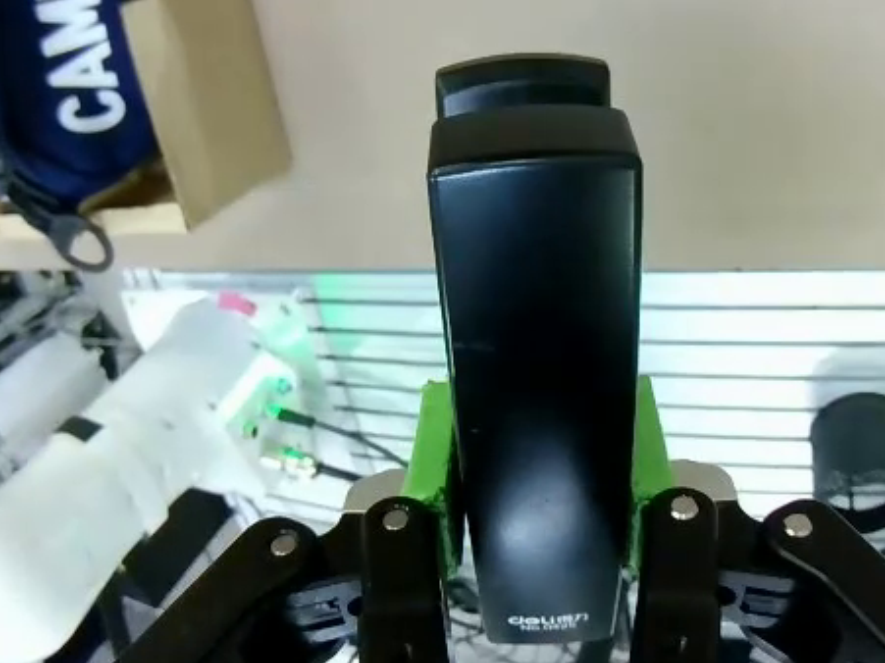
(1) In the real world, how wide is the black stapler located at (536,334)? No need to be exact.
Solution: 3 cm
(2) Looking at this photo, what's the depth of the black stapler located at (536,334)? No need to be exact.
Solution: 10 cm
